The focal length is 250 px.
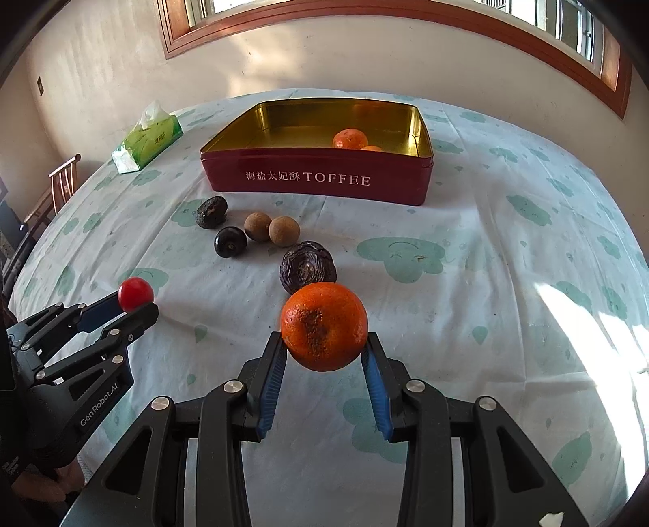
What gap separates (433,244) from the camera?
0.190 m

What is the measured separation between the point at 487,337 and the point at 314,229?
15.9 centimetres

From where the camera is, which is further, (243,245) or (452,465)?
(243,245)

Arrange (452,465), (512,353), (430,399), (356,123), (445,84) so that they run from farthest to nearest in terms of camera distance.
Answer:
1. (445,84)
2. (356,123)
3. (512,353)
4. (430,399)
5. (452,465)

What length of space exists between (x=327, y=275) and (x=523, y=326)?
15.2cm

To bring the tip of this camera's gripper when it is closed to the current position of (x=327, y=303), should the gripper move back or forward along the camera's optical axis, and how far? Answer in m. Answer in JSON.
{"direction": "back", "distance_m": 0.026}

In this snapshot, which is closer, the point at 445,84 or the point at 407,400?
the point at 407,400

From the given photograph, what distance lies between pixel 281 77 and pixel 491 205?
697mm

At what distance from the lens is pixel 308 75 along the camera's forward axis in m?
0.548

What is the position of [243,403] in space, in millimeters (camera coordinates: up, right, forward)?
(-42, -26, 72)

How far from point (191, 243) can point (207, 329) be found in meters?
0.094

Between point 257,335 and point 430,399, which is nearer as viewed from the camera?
point 430,399

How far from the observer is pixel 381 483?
0.324 ft

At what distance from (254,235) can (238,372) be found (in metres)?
0.103

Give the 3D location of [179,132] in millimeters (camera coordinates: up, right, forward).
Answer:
(294, -295, 391)

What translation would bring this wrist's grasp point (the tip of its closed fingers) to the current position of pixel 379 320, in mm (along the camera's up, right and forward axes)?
(7, 35, 27)

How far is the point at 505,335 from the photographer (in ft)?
0.449

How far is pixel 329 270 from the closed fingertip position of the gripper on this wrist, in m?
0.048

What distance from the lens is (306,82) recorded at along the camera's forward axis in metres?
0.569

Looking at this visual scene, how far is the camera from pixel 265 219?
0.621ft

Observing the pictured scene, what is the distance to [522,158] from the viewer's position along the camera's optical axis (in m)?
0.288

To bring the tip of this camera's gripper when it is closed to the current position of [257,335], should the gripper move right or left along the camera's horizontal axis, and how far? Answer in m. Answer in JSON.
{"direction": "left", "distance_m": 0.043}

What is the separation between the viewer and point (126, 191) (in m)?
0.300

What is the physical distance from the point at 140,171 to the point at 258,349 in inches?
16.36

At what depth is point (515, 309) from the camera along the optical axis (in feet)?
0.480

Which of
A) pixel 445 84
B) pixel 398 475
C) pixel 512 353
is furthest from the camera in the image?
pixel 445 84

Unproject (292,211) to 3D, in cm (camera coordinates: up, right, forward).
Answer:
(5.8, -2.8, 22.2)
